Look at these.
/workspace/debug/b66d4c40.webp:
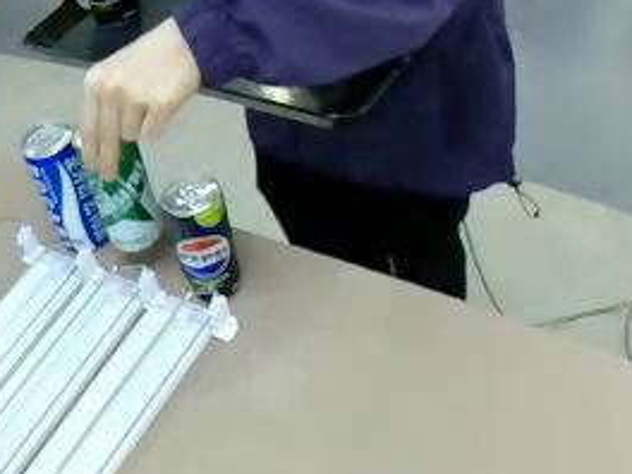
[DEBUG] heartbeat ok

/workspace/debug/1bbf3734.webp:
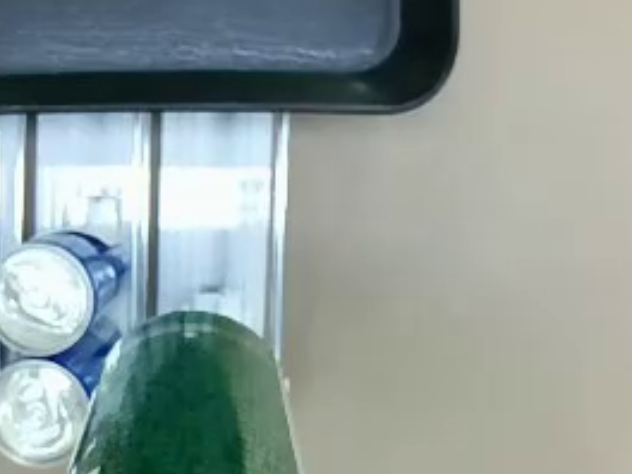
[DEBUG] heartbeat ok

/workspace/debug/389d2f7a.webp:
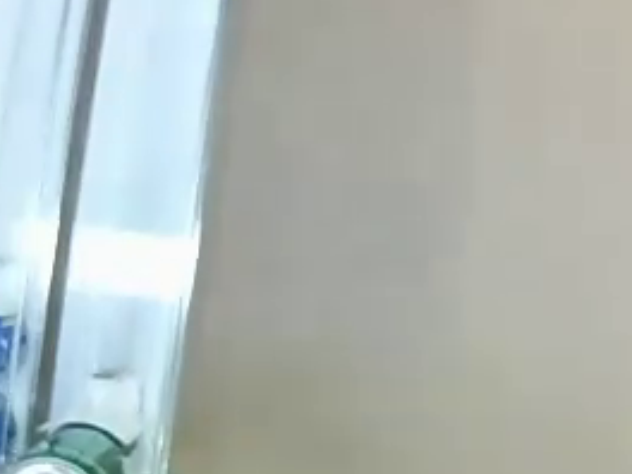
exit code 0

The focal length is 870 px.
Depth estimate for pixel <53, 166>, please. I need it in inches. The distance from the camera to pixel <53, 166> is 18.4 inches.
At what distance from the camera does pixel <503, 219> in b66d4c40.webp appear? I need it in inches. Relative to the camera, pixel <503, 219> in b66d4c40.webp sits at a depth of 78.3 inches.
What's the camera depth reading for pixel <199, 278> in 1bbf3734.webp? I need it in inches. Looking through the camera, pixel <199, 278> in 1bbf3734.webp is about 20.1 inches away.
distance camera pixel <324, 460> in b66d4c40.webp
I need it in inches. The range from the camera to pixel <324, 460> in b66d4c40.webp is 25.6 inches.
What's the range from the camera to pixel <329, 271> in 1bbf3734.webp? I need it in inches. The distance from the camera to pixel <329, 271> in 1bbf3734.webp comes out to 20.7 inches.
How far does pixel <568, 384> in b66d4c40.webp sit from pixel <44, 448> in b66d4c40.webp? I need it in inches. The actual distance between pixel <44, 448> in b66d4c40.webp and pixel <568, 384> in b66d4c40.webp is close to 16.9 inches.
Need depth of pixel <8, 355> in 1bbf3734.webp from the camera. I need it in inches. Measured from the camera, pixel <8, 355> in 1bbf3734.webp is 18.6 inches away.
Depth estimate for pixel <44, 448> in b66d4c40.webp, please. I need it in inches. The range from the camera to pixel <44, 448> in b66d4c40.webp is 26.4 inches.
